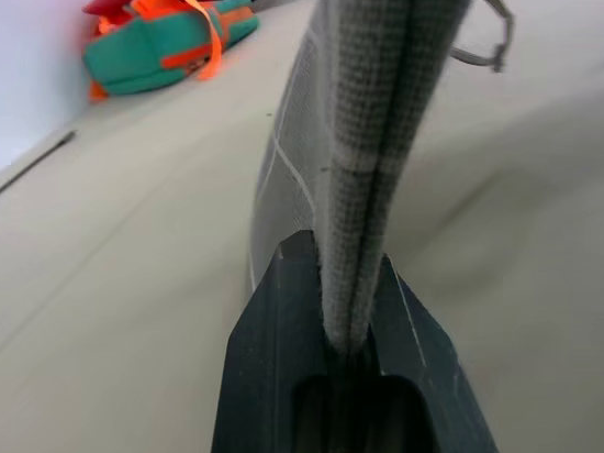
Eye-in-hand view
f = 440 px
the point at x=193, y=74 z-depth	60.3 centimeters
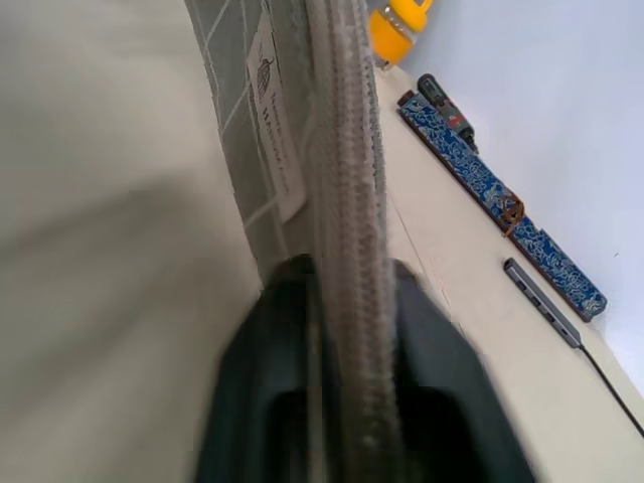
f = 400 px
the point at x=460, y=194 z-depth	50.1 centimeters
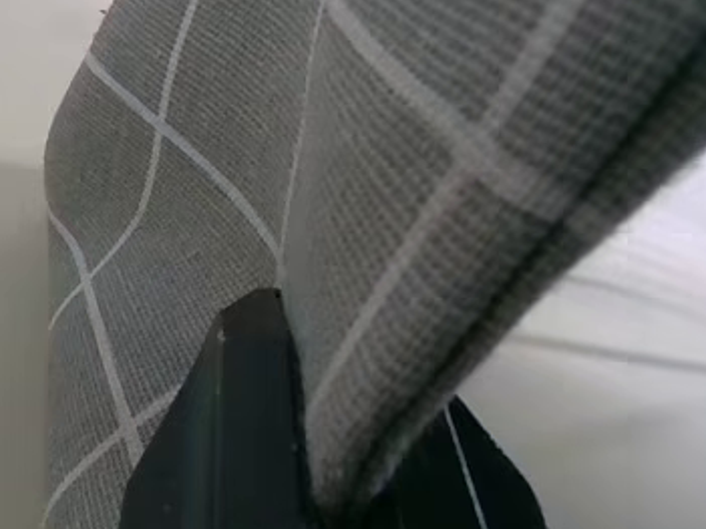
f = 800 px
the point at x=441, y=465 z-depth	6.4 centimeters
